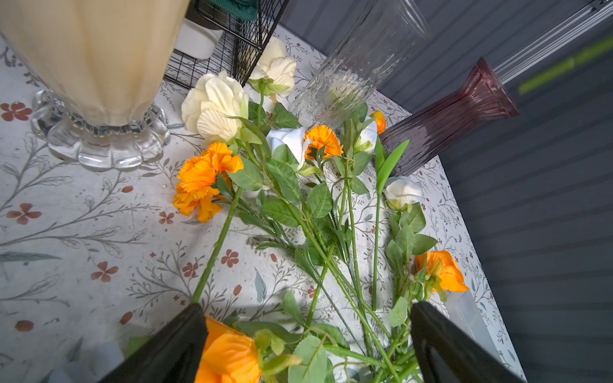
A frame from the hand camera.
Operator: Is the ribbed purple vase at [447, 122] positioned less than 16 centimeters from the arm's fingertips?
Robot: no
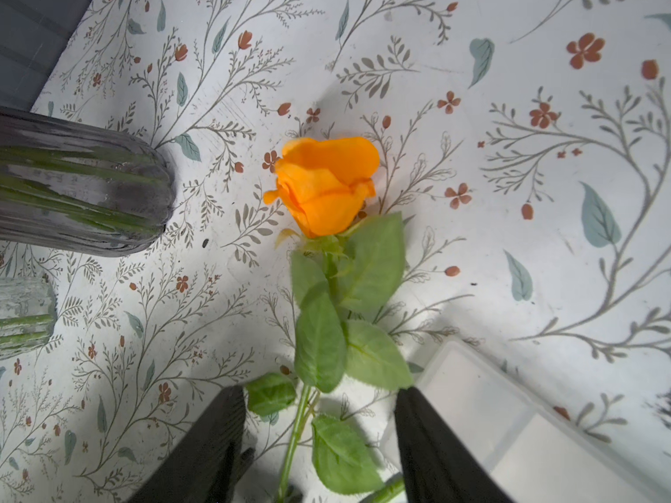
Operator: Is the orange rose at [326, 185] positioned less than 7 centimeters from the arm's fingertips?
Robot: no
